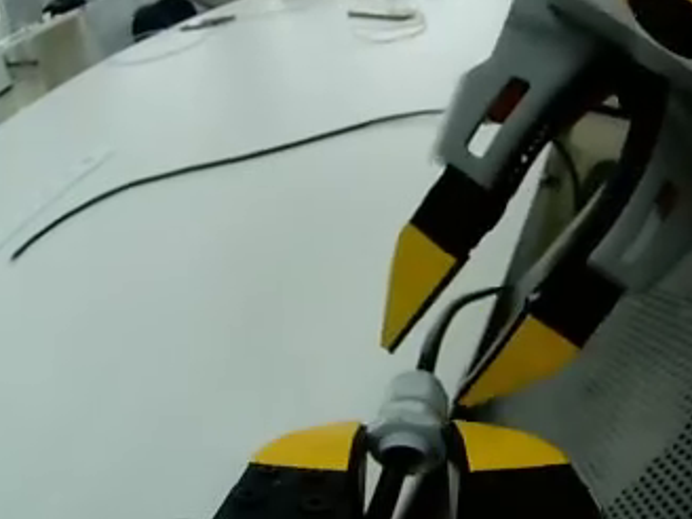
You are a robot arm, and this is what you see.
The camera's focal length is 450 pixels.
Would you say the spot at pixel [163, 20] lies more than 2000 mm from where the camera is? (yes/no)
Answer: no
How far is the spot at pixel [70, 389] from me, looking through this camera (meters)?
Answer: I'd say 0.313 m.
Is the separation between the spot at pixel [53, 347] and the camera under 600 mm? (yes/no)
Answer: yes
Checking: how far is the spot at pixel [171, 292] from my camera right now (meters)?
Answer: Its depth is about 0.381 m.
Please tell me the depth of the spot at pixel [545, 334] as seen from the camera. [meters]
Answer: The spot at pixel [545, 334] sits about 0.127 m away.
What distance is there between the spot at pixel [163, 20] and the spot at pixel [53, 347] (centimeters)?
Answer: It's about 140.7 cm.
